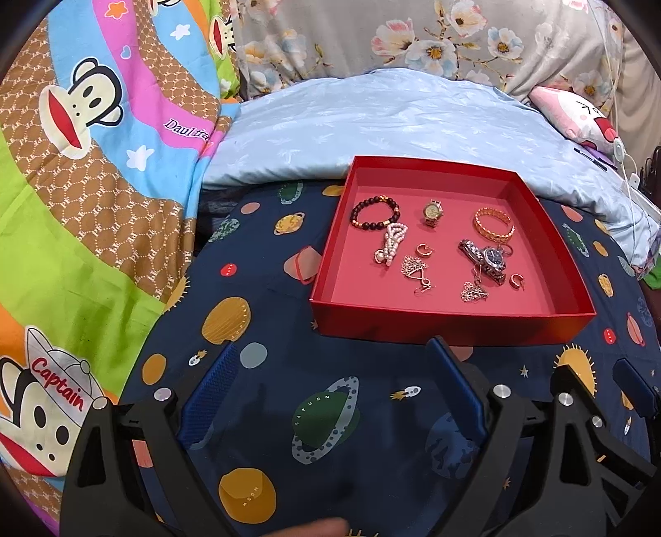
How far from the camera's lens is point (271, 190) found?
377mm

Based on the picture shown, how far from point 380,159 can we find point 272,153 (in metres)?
0.18

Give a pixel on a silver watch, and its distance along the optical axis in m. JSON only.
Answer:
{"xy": [483, 258], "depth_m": 0.214}

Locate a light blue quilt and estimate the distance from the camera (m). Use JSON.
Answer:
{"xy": [393, 124], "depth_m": 0.436}

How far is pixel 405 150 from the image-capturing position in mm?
346

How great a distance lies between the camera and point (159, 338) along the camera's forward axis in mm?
213

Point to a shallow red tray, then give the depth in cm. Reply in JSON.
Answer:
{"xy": [450, 329], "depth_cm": 16.0}

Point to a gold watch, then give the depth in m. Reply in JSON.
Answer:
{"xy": [433, 213], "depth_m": 0.266}

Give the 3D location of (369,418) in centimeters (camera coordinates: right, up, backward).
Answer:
(2.7, -10.4, -15.4)

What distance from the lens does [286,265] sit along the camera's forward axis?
0.857ft

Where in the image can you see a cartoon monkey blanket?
(83, 186)

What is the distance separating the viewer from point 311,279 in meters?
0.24

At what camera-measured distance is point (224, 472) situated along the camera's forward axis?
12.8 cm

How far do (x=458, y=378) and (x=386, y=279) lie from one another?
0.16 meters

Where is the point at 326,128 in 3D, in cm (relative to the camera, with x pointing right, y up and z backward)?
(-0.9, 27.0, -43.9)

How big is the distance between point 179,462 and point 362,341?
0.552 feet

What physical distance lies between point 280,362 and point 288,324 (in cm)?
3.6

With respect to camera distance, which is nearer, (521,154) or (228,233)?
(228,233)

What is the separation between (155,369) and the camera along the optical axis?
189mm

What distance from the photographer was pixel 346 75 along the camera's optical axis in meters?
0.84

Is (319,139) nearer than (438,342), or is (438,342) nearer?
(438,342)

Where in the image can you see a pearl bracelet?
(391, 246)

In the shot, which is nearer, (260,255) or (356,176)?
(260,255)
